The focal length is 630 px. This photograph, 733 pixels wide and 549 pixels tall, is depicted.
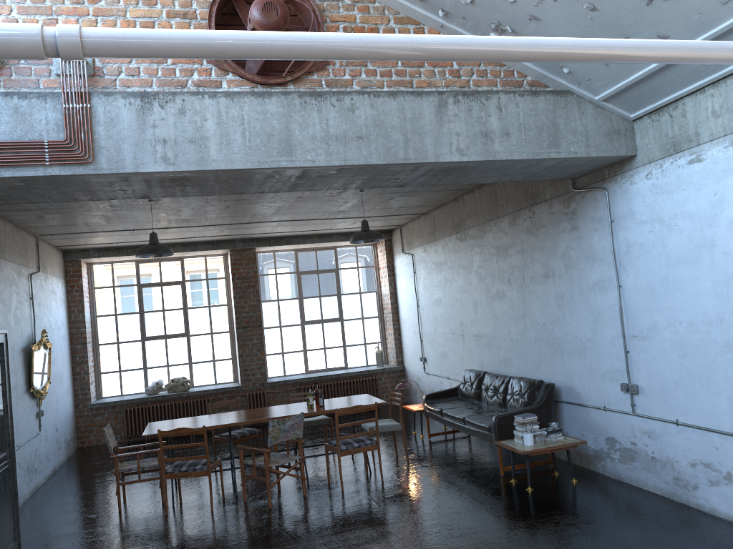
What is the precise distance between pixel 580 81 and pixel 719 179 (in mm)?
1554

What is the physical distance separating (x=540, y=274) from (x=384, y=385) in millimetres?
6586

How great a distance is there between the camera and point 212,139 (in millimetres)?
5283

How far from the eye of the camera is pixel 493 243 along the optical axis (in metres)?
9.51

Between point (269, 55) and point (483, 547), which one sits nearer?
point (269, 55)

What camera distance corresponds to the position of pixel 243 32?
2.18 metres

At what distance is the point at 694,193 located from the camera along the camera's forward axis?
18.6 feet

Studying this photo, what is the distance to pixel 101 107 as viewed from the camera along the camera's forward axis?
507cm

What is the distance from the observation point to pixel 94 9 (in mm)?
5221

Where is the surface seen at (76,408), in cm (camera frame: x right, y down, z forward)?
(-569, 264, 1247)

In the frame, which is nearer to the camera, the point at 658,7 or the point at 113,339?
the point at 658,7

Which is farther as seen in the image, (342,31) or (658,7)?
(342,31)

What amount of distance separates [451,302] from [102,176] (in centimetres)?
726

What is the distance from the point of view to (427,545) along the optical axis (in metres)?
5.65

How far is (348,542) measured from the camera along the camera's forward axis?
5.91m

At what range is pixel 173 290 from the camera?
13.9m

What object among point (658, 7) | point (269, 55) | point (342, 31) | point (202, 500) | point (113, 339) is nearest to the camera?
point (269, 55)

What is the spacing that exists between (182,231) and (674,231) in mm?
8476

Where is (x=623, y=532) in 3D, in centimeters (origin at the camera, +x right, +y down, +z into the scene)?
(223, 225, 551)

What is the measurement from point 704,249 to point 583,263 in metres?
1.82

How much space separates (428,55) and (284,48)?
538 mm

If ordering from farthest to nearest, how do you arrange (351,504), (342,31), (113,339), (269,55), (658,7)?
(113,339) → (351,504) → (342,31) → (658,7) → (269,55)

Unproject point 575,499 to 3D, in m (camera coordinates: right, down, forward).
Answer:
(2.14, 2.31, 6.52)
